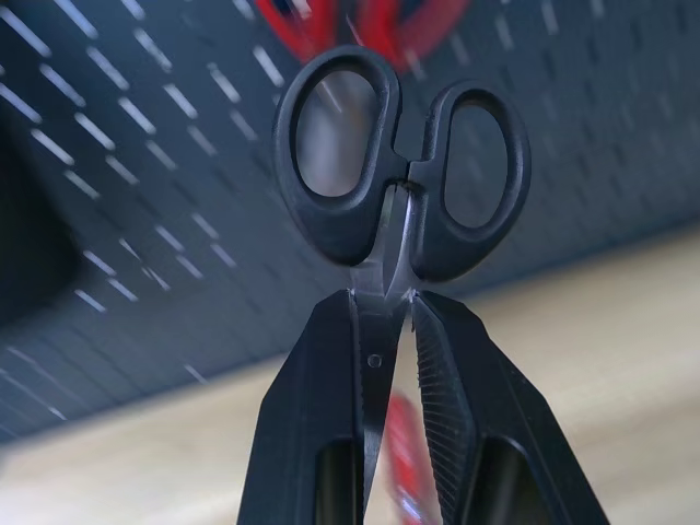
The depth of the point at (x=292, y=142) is 9.6 cm.
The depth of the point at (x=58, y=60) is 18.9 cm.
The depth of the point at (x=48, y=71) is 19.1 cm.
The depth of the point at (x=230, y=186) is 23.5 cm.
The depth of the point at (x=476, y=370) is 7.0 cm.
